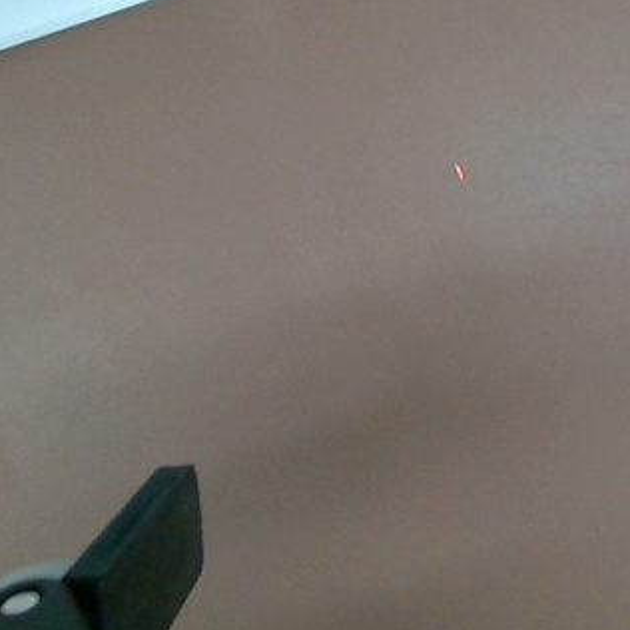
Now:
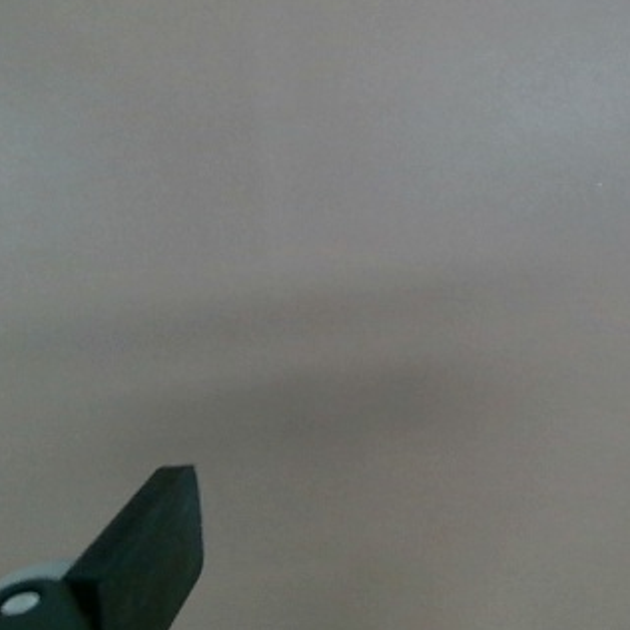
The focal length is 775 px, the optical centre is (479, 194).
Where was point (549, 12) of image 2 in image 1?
[614, 196]
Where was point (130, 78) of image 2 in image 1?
[184, 362]
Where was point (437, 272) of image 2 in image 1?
[556, 504]
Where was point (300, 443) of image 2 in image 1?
out of view
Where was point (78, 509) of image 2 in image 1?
out of view
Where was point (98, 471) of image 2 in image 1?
out of view
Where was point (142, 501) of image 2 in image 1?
on the gripper
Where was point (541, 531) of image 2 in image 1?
out of view
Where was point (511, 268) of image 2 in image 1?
out of view
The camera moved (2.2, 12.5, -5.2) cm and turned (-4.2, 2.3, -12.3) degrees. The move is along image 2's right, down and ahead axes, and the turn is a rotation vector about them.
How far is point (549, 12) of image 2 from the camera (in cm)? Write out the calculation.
Match in image 1: (614, 196)
Lens distortion: small
With the camera's turn undone = (614, 196) rotated by (4.2, -2.3, 12.3) degrees = (585, 165)
Parallax in y = 165 - 12 = 153 px
Pixels from centre = 165 - 194 = -29 px
Depth = (focal length * move down - pixels from centre * move ahead) / parallax = (775 * 12.5 - (-29) * (-5.2)) / 153 = (9687.5 - 150.8) / 153 = 9536.7 / 153 = 62.3 cm
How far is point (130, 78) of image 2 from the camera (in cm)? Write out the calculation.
Match in image 1: (184, 362)
Lens distortion: small
With the camera's turn undone = (184, 362) rotated by (4.2, -2.3, 12.3) degrees = (128, 236)
Parallax in y = 236 - 78 = 158 px
Pixels from centre = 236 - 194 = 42 px
Depth = (focal length * move down - pixels from centre * move ahead) / parallax = (775 * 12.5 - 42 * (-5.2)) / 158 = (9687.5 - (-218.4)) / 158 = 9905.9 / 158 = 62.7 cm
